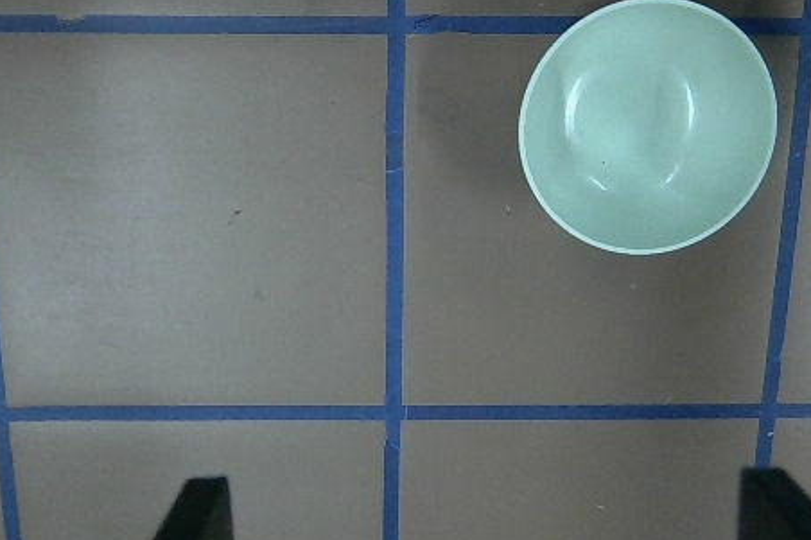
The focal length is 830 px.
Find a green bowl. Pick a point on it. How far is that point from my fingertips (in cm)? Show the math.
Where the fingertips would meet: at (479, 490), depth ≈ 16.0 cm
Green bowl: at (648, 119), depth ≈ 48.1 cm
Forward = object depth - fingertip depth = 48.1 - 16.0 = 32.1 cm
Right of the fingertips ≈ 12.1 cm
Down from the fingertips ≈ -9.9 cm
Total distance = sqrt(forward^2 + right^2 + down^2) = sqrt(32.1^2 + 12.1^2 + (-9.9)^2) = 35.7 cm
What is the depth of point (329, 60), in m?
0.477
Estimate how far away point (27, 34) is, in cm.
46.9
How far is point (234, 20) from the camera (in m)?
0.470
